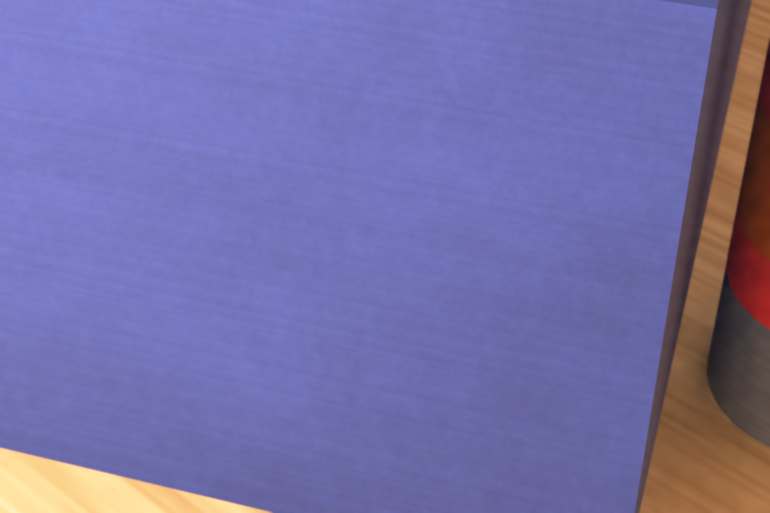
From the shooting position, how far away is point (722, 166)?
1.644 feet

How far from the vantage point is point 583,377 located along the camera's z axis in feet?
1.069

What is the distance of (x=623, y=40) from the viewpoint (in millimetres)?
268

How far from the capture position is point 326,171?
1.015ft

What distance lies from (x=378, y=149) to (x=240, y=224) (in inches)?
1.65

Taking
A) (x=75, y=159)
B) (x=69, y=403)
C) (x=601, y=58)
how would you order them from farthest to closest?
(x=69, y=403)
(x=75, y=159)
(x=601, y=58)

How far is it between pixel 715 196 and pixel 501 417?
177 millimetres

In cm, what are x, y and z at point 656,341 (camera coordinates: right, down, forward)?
(5.7, 1.8, 31.3)

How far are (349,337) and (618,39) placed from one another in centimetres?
10.4

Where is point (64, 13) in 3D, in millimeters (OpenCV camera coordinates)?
(-65, -49, 302)

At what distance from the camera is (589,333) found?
1.040ft

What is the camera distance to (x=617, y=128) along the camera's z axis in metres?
0.281

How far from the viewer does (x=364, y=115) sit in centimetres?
29.7

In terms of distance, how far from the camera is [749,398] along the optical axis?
1.323 feet

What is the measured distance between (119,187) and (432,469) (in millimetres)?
102

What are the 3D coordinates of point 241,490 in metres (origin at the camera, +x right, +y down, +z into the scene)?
(-0.037, 0.061, 0.389)

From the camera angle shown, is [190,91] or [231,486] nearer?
[190,91]

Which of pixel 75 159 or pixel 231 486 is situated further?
pixel 231 486

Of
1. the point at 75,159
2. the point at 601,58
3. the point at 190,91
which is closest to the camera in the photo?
the point at 601,58

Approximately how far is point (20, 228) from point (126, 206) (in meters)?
0.032

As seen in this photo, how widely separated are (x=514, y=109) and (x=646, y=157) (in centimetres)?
2.7

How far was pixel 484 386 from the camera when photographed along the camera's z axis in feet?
1.106
